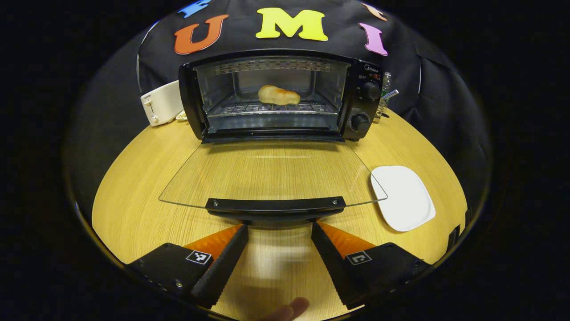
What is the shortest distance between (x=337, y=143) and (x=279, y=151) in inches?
4.53

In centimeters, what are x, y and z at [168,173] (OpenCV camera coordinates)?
(-20.7, 2.0, 20.0)

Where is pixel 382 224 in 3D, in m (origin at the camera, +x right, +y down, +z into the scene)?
(0.132, 0.090, 0.138)

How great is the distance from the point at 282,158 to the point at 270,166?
0.083 ft

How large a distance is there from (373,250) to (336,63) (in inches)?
9.92

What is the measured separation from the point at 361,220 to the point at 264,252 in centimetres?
12.3

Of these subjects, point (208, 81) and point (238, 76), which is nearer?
point (208, 81)

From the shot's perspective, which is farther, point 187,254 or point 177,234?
point 177,234

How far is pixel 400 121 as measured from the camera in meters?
0.379

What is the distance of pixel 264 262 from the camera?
11.5 centimetres

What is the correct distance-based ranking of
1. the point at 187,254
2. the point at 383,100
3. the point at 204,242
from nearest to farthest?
the point at 187,254 < the point at 204,242 < the point at 383,100

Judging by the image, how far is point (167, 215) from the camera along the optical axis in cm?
14.3

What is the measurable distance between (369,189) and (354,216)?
0.057m

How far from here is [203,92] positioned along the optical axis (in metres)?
0.187

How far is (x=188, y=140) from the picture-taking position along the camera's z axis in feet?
0.898

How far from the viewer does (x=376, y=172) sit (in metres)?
0.196

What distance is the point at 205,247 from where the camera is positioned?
81 mm

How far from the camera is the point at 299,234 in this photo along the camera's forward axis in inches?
5.54

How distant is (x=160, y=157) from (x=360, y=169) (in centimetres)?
40.3

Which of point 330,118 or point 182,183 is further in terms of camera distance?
point 330,118

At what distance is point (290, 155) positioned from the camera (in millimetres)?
234

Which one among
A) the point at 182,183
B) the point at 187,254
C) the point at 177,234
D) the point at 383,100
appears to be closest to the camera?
the point at 187,254

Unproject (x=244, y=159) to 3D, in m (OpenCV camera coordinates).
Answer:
(-0.062, -0.008, 0.228)
